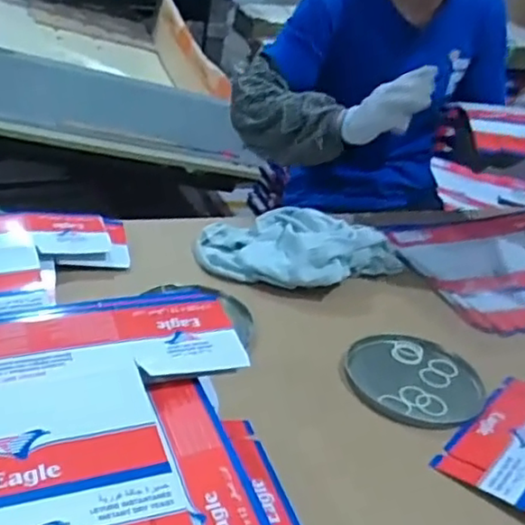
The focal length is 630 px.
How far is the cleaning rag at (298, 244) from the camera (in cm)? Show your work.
Edge pixels: (192, 249), (393, 249)
Actual span ~ 31.2 cm
Span in pixels = 393 - 192 = 201 px
Depth = focal length * actual span / span in pixels = 630 * 31.2 / 201 = 97.8 cm
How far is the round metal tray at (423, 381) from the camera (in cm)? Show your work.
Edge pixels: (343, 358), (484, 405)
Actual span ~ 19.0 cm
Span in pixels = sqrt((484 - 343)**2 + (405 - 358)**2) = 149 px
Depth = focal length * actual span / span in pixels = 630 * 19.0 / 149 = 80.3 cm
